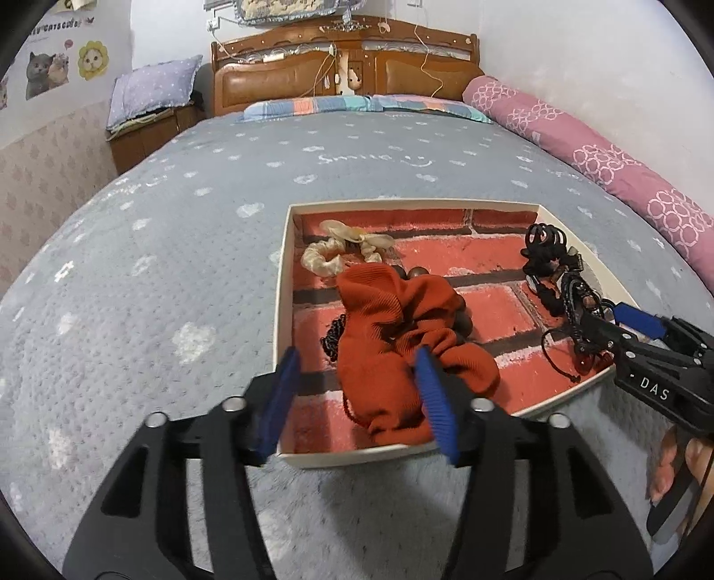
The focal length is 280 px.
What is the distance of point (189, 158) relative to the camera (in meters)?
0.619

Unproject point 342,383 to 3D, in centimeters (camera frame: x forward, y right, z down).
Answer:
(12.6, -0.7, 4.7)

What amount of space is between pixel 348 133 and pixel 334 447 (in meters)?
0.795

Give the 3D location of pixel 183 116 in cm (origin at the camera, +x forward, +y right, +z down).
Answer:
(116.7, -103.3, -99.8)

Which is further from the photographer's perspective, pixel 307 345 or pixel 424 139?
pixel 424 139

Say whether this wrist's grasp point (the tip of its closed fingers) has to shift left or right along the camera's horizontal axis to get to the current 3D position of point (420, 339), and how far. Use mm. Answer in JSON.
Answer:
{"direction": "right", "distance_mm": 32}

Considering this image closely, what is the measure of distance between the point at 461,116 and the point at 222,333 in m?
1.462

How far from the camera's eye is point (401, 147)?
602 millimetres

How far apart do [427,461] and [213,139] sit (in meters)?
1.065

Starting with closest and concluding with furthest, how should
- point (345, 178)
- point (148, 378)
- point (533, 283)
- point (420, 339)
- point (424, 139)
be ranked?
1. point (420, 339)
2. point (148, 378)
3. point (533, 283)
4. point (345, 178)
5. point (424, 139)

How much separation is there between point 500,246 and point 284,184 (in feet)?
1.087

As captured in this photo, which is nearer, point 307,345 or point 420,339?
point 420,339

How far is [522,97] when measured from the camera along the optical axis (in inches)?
39.89

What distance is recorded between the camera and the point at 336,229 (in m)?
0.240

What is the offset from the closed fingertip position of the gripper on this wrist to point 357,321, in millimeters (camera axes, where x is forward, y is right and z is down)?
(11, 1, -16)

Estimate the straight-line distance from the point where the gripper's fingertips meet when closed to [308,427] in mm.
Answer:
57

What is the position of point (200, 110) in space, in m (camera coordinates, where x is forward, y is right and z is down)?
(1.312, -1.019, -1.129)

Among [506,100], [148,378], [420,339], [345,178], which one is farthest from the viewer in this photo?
[506,100]

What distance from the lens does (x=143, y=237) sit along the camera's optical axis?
303 mm

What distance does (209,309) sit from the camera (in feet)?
0.699

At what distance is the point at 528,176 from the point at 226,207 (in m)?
0.612

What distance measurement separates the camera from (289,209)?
266mm

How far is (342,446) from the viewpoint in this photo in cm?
13.5

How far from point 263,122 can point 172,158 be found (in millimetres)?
484

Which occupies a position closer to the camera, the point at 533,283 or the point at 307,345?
the point at 307,345

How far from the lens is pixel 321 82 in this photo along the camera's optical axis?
131.4 centimetres

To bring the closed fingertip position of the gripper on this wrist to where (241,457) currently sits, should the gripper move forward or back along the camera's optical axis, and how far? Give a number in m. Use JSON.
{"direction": "back", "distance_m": 0.073}
